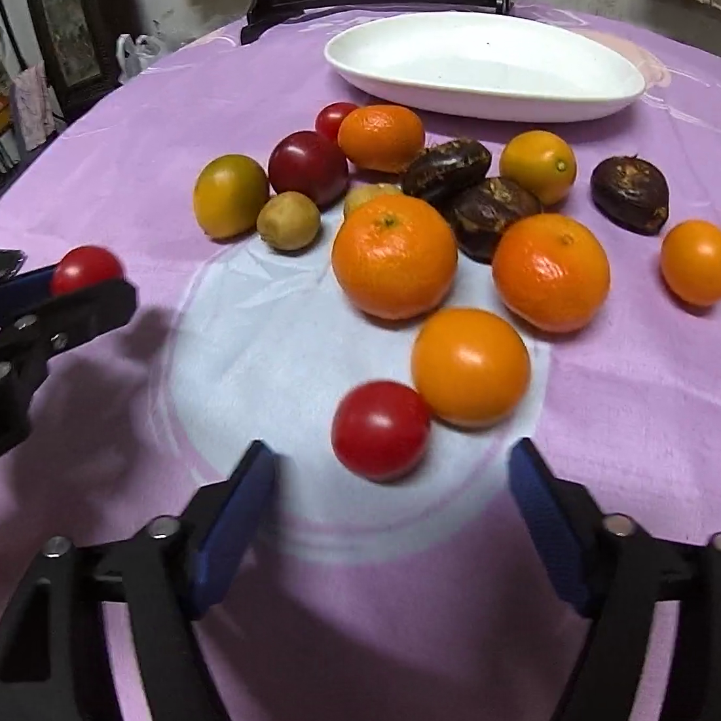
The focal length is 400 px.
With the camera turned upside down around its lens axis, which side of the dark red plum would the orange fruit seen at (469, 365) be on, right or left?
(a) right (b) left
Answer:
b
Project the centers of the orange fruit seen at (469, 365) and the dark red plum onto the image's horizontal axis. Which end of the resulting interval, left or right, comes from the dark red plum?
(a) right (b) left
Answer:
b
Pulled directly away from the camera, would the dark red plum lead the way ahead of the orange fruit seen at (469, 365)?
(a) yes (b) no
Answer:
a
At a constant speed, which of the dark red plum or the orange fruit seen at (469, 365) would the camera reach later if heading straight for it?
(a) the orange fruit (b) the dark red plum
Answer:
b
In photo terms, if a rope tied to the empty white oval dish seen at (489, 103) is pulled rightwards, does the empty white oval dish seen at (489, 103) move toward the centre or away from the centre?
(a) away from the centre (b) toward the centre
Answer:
a
